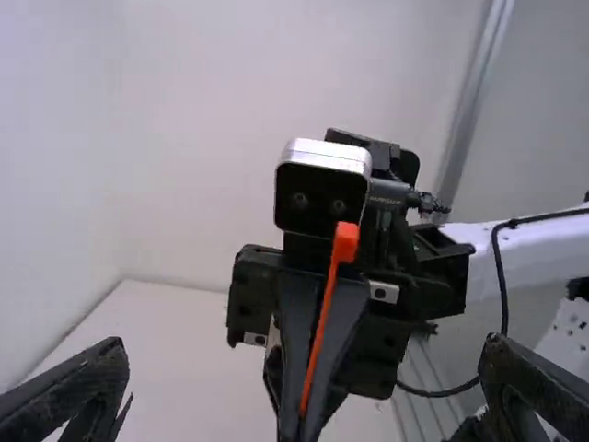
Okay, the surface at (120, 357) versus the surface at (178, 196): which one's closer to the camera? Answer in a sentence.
Pretty sure it's the surface at (120, 357).
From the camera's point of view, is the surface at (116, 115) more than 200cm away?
no
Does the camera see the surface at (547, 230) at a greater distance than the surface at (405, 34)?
no
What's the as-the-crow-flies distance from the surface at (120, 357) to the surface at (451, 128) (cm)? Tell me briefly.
Around 87.4cm, point to point.
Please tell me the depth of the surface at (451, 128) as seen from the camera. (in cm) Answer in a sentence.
The depth is 83.0cm.
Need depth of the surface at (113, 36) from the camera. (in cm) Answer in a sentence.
I'd estimate 78.0cm.
